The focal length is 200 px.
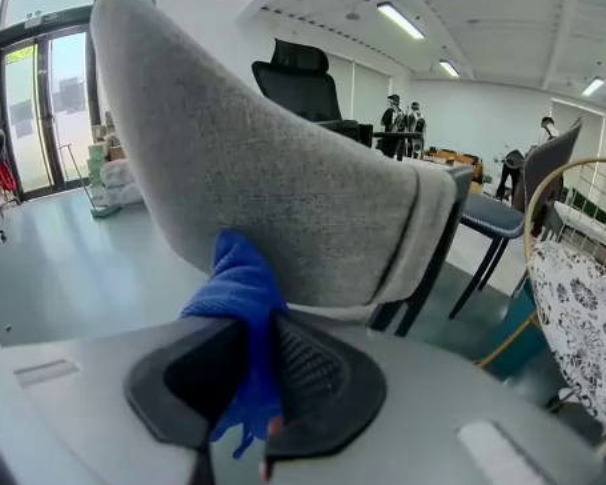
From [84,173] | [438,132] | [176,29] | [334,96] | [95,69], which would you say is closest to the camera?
[176,29]

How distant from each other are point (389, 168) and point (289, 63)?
1.03m

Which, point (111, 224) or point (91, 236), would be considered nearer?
point (91, 236)

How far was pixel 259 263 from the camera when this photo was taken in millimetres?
115

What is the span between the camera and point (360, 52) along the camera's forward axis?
126.72 inches

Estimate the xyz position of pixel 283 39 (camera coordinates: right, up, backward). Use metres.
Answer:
(-0.164, 3.244, -2.271)

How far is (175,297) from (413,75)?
7.01 meters

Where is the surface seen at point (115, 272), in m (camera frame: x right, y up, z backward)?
(-0.988, -0.205, -0.803)

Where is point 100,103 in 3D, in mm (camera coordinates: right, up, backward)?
(-2696, 1832, -1450)

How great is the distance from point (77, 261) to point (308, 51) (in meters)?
1.82

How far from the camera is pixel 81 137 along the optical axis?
151.0 centimetres

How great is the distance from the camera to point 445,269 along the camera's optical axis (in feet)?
3.50

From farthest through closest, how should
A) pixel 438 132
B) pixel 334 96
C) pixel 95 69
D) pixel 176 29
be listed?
1. pixel 438 132
2. pixel 95 69
3. pixel 334 96
4. pixel 176 29

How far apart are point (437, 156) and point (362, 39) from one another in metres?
3.51

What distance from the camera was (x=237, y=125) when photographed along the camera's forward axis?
0.319 ft

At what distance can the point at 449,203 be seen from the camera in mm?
140

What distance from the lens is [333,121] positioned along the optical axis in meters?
0.46

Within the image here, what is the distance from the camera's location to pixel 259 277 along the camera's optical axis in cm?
11.0

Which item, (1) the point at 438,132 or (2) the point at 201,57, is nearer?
(2) the point at 201,57

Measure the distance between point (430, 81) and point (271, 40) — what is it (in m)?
4.46

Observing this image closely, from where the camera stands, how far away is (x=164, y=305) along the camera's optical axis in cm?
73.9

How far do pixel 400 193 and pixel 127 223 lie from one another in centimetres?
180.8

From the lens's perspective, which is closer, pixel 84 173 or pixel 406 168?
pixel 406 168
